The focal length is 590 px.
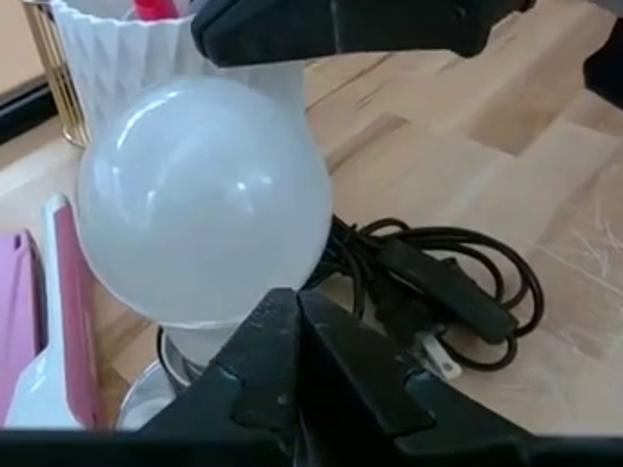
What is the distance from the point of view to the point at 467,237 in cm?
28.8

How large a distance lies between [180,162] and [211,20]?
1.74 inches

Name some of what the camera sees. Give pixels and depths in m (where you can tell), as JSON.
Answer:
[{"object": "pink stapler", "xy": [11, 331], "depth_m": 0.226}, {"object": "black cord", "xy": [436, 278]}]

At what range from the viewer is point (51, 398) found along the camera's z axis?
20.1 cm

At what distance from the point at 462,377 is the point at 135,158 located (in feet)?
0.570

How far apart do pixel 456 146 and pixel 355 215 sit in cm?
8.9

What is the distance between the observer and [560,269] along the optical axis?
296 mm

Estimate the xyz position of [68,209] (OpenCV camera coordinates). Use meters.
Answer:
(-0.127, -0.012, 0.291)

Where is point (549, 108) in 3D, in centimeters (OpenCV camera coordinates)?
(15.0, -8.1, 40.0)

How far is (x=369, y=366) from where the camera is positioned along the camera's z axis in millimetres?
77

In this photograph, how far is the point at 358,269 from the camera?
0.264 m

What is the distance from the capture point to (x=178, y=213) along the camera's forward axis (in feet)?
0.437

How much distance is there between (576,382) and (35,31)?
1.096ft

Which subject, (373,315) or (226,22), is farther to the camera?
(373,315)

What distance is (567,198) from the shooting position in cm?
33.4

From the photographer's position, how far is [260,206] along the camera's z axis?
138 millimetres

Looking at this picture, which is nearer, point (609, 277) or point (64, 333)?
point (64, 333)

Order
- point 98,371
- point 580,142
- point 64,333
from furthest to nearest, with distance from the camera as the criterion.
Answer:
point 580,142
point 98,371
point 64,333
